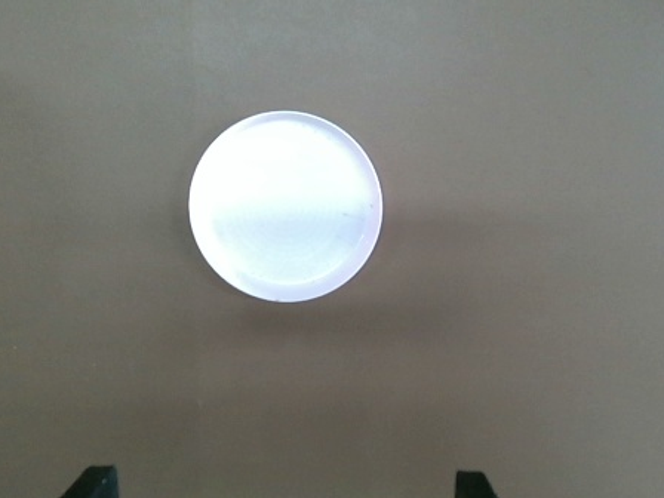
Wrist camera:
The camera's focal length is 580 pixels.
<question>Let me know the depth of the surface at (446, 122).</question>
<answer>0.555 m</answer>
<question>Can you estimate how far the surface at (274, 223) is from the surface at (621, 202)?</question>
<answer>0.350 m</answer>
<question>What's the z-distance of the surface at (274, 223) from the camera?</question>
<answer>0.570 m</answer>
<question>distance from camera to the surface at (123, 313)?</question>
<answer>0.590 m</answer>
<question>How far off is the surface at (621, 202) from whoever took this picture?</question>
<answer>0.580 m</answer>
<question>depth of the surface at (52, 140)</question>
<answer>0.546 m</answer>
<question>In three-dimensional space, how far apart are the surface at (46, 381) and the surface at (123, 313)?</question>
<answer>0.119 m</answer>
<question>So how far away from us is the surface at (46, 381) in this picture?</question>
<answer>0.606 m</answer>
